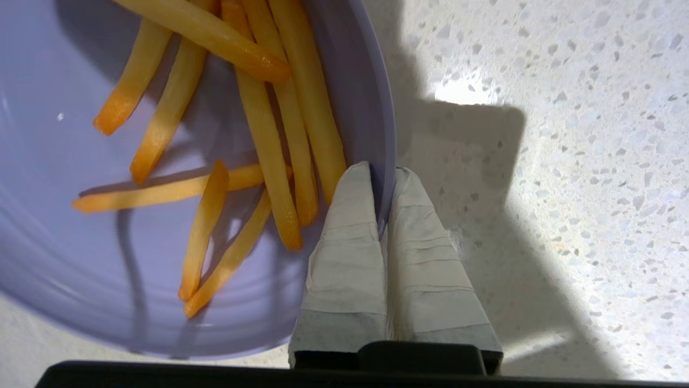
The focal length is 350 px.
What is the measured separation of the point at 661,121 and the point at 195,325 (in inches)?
8.49

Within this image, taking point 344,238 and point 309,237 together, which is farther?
point 309,237

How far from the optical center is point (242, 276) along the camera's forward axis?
0.172 meters

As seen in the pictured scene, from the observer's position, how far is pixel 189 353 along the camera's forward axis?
171 millimetres

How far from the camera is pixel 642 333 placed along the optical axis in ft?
0.508

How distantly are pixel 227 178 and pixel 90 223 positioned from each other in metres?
0.083

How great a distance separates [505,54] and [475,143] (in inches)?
1.20

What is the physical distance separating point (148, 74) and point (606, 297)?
21.3cm

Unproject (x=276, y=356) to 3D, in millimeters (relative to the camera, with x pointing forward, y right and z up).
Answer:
(199, -40, -93)

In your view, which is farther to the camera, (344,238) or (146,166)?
(146,166)

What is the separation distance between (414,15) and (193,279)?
15.2cm

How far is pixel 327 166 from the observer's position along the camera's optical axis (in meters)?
0.137

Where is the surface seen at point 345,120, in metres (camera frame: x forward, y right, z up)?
(0.132, -0.001, 0.029)

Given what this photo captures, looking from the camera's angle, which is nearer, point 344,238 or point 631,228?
point 344,238

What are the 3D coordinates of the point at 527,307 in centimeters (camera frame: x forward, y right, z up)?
(15.7, 8.2, -5.1)

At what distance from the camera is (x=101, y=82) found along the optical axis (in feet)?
0.478

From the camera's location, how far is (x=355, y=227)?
0.328 feet

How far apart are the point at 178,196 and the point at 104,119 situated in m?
0.044

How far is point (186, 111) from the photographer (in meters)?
0.144

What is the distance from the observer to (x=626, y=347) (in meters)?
0.160

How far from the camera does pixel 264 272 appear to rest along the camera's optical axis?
0.169 meters
